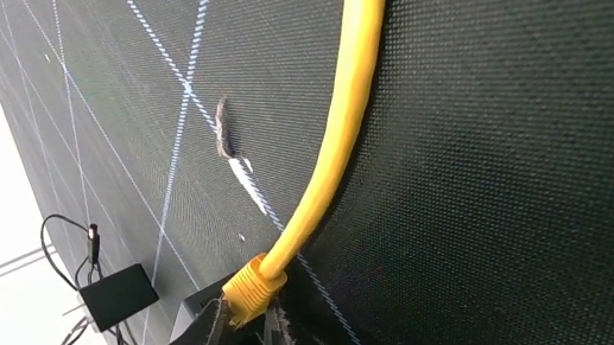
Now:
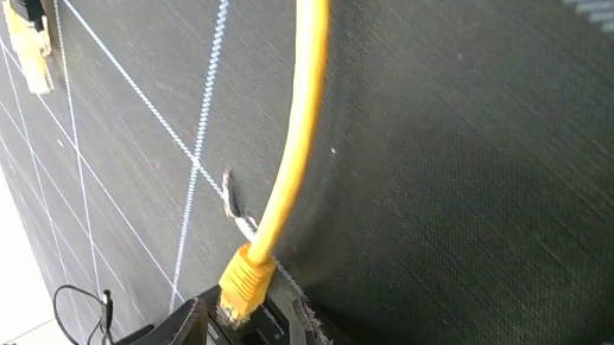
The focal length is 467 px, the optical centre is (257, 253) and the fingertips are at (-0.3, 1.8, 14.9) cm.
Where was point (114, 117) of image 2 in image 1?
[100, 29]
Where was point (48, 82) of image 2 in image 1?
out of view
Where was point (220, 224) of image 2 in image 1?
[211, 163]
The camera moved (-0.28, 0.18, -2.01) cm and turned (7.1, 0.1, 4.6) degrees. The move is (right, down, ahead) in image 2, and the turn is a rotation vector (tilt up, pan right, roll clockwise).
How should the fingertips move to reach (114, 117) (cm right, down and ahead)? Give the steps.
Same point in image 1: (100, 29)
Lens distortion: small
With the camera's turn undone = (100, 29) rotated by (-7.1, -0.1, -4.6) degrees = (92, 109)
Parallax in x = 92 - 114 = -22 px
Pixels from centre = 92 - 257 = -165 px
Depth = (focal length · move right - pixels from centre · move ahead) / parallax = (467 · (-0.28) - (-165) · (-2.01)) / (-22) = (-130.76 - 331.65) / (-22) = -462.41 / (-22) = 21.0 cm
Right of the camera = (x - centre x) · depth / focal length = (114 - 257) · 21.0 / 467 = -6.4 cm
Down from the camera = (y - centre y) · depth / focal length = (117 - 253) · 21.0 / 467 = -6.1 cm
From the fingertips = (right, down, depth) - fingertips = (-6.4, -6.1, 21.0) - (-0.3, 1.8, 14.9) = (-6.1, -7.9, 6.1) cm
Would closing now pinch that exact spot? no
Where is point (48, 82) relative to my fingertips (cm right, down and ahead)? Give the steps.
Same point in image 1: out of view, so can't triangulate
Depth ≈ 25.7 cm
Right of the camera = (x - centre x) · depth / focal length = (48 - 257) · 25.7 / 467 = -11.5 cm
Down from the camera = (y - centre y) · depth / focal length = (82 - 253) · 25.7 / 467 = -9.4 cm
From the fingertips = (right, down, depth) - fingertips = (-11.5, -9.4, 25.7) - (-0.3, 1.8, 14.9) = (-11.2, -11.2, 10.8) cm
Would closing now pinch that exact spot? no
